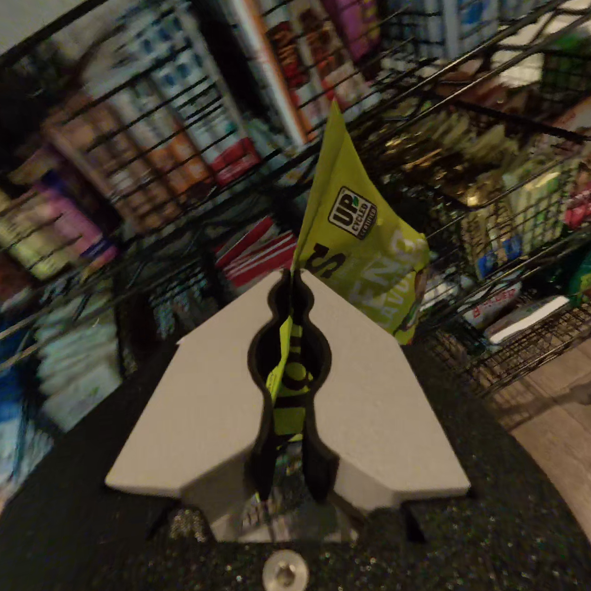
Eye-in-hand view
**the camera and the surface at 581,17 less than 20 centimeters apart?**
no

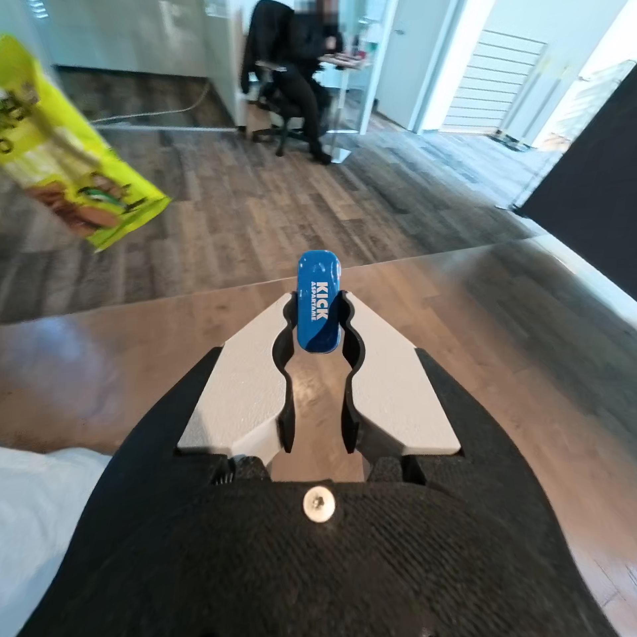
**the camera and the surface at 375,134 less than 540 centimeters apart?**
yes

